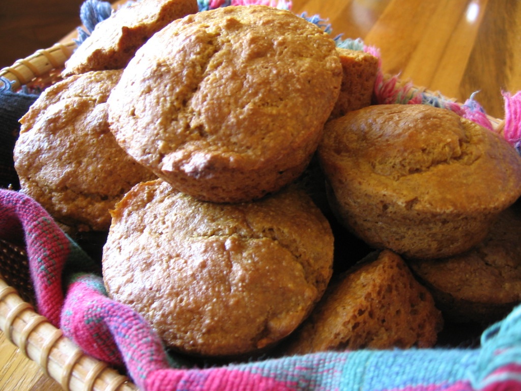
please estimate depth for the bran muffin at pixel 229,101 196 mm
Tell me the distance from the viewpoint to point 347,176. 209 mm
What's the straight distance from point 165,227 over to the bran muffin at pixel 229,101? 49 mm
